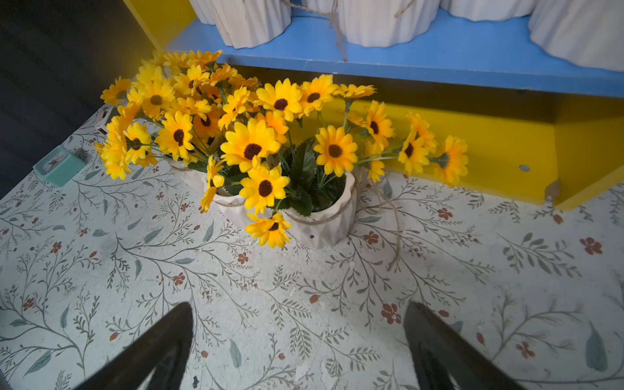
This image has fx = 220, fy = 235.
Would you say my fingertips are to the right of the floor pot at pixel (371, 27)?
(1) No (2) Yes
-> 1
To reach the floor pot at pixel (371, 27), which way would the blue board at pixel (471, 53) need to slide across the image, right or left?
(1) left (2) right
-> 1
